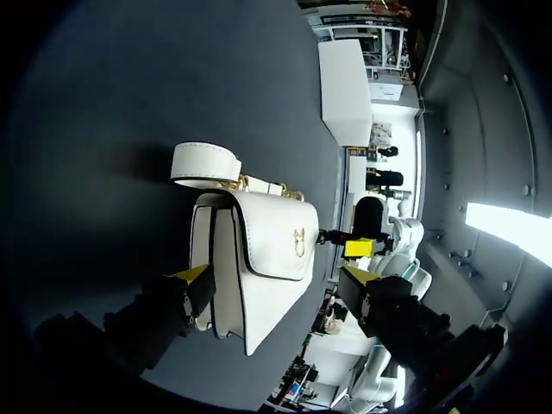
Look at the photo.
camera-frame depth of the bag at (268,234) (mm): 144
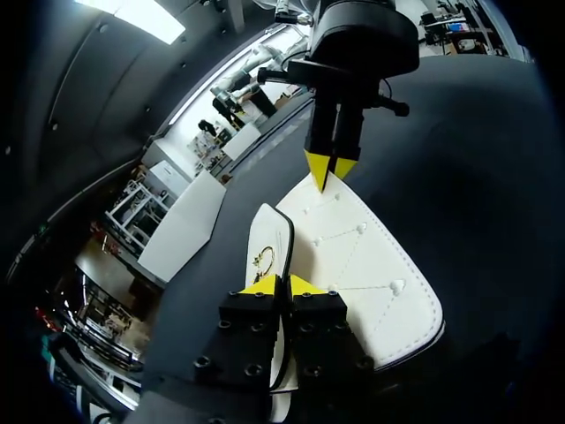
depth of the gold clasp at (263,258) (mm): 163
